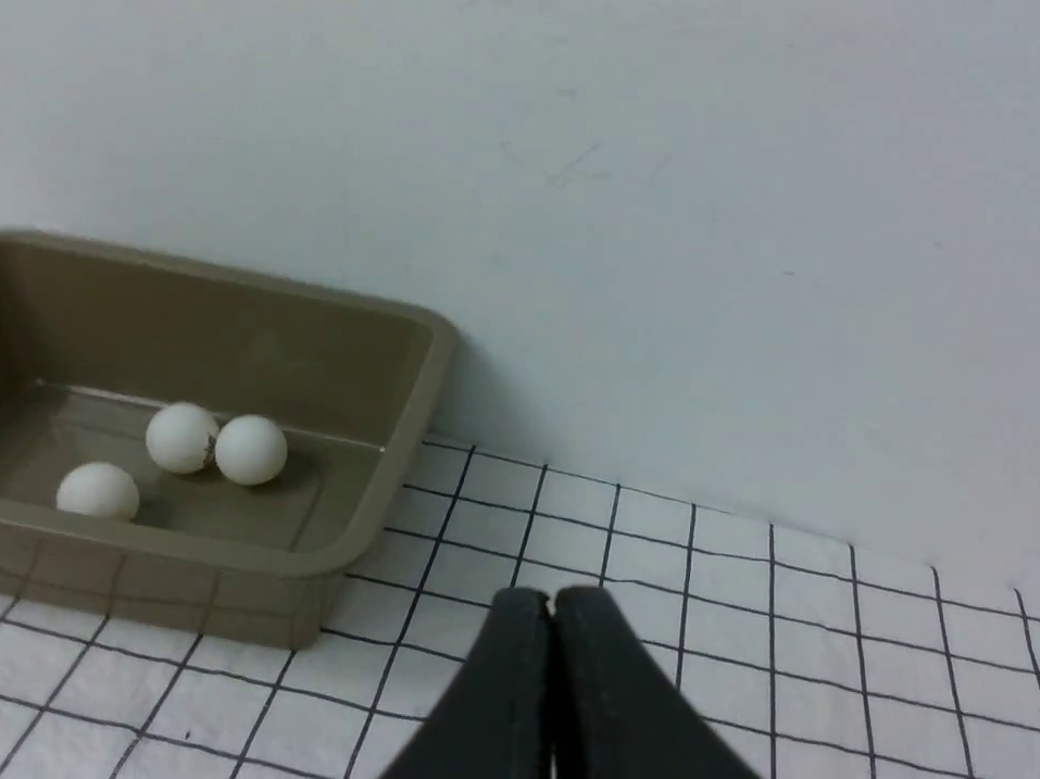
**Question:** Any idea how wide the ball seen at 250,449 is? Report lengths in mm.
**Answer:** 39 mm.

